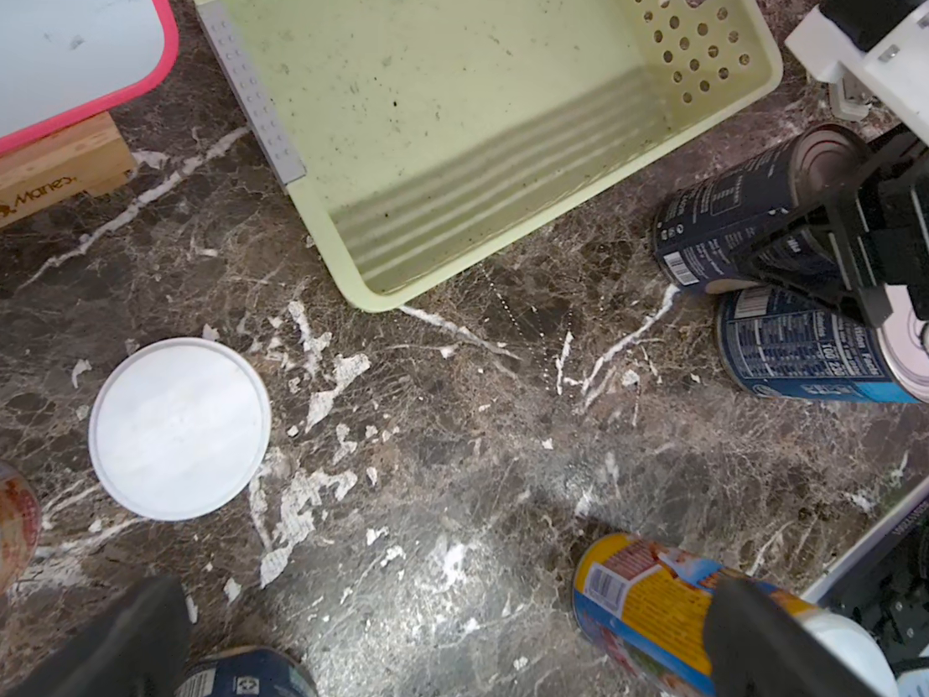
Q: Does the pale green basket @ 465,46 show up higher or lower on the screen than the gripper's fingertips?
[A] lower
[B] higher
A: [B]
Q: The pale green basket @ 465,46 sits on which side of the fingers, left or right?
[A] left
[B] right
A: [B]
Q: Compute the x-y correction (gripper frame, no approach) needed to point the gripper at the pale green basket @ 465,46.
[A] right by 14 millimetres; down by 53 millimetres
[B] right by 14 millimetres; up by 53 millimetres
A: [B]
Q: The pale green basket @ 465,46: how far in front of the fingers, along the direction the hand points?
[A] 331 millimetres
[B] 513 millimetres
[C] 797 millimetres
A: [A]
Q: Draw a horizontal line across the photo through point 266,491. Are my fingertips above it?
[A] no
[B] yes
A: [A]
